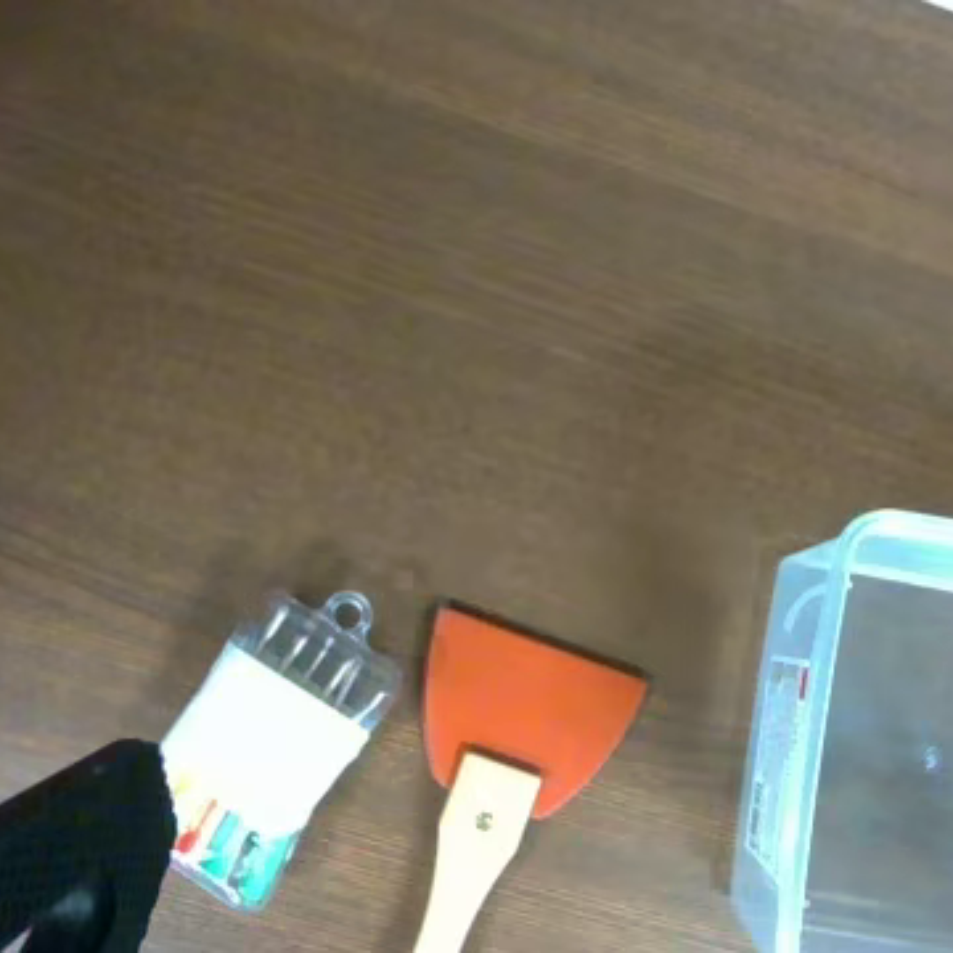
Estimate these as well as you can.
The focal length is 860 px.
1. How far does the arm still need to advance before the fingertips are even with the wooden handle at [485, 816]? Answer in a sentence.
Moving straight along its axis, the tool tip reaches the level of the wooden handle at [485, 816] after 18.6cm.
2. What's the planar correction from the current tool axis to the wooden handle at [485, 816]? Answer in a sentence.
Before approaching the wooden handle at [485, 816], the arm must first move 4.1cm to the left and 21.0cm down.
